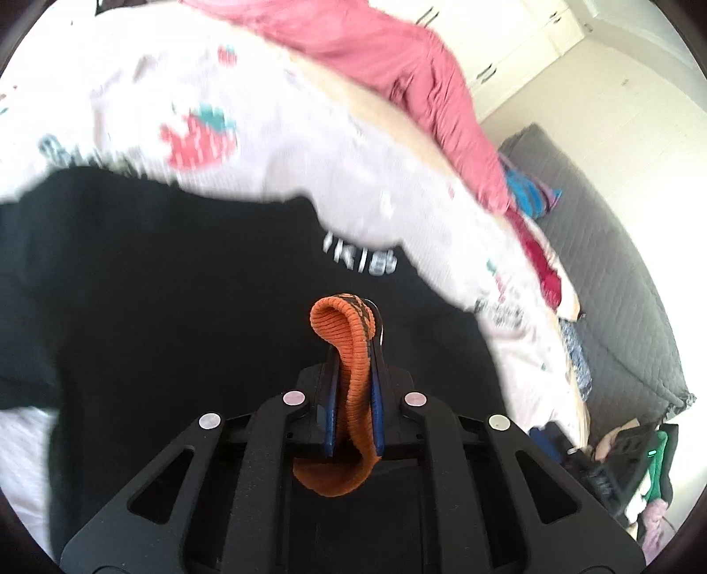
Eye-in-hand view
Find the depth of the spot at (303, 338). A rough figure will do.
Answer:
7 in
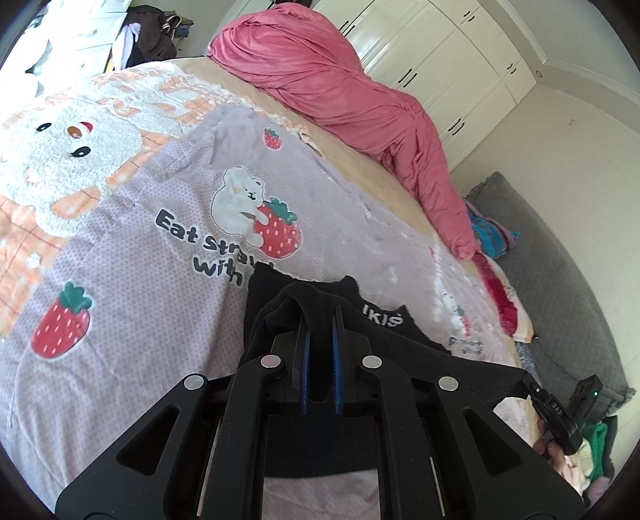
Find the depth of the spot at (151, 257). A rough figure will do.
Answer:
8 in
